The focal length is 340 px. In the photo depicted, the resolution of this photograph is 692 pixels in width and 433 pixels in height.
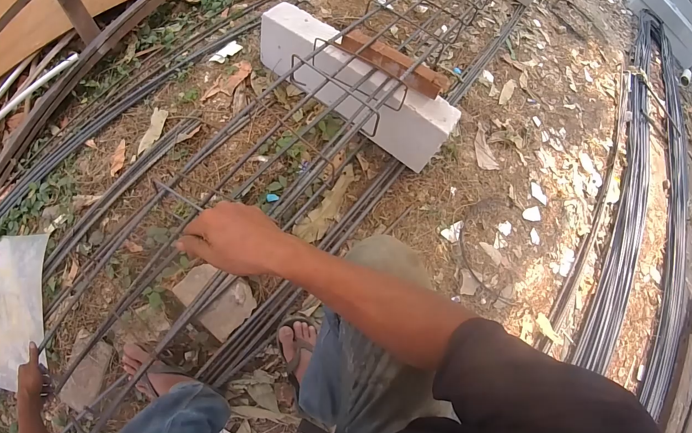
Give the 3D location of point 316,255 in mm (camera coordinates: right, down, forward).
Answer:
(-32, 42, 361)

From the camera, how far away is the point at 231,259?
35.2cm

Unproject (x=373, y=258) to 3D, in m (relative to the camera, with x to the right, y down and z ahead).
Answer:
(0.034, 0.053, 0.422)

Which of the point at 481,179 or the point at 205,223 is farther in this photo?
the point at 481,179

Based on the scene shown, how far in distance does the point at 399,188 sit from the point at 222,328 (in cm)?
57.5

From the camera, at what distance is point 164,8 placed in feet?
2.923

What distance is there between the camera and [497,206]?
0.967m

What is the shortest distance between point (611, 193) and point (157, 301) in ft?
5.237

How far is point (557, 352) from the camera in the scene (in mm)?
866

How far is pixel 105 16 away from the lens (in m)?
0.804

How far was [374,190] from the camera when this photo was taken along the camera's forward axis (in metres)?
0.894

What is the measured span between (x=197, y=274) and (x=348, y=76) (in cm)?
56.6

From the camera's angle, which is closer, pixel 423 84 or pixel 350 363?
pixel 350 363

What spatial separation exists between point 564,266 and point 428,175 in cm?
57.4

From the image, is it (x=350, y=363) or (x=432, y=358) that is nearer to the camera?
(x=432, y=358)

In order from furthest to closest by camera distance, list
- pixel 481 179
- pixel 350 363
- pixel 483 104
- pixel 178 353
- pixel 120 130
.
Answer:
pixel 483 104 → pixel 481 179 → pixel 120 130 → pixel 178 353 → pixel 350 363

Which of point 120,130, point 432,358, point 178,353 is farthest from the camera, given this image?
point 120,130

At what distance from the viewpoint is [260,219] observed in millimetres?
375

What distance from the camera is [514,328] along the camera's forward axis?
2.830ft

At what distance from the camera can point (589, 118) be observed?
1206 mm

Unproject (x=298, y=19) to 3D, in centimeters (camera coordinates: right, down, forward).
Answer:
(-12.8, -51.7, 78.3)

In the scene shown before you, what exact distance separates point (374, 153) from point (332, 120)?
0.151m

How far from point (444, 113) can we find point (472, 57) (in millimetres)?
598
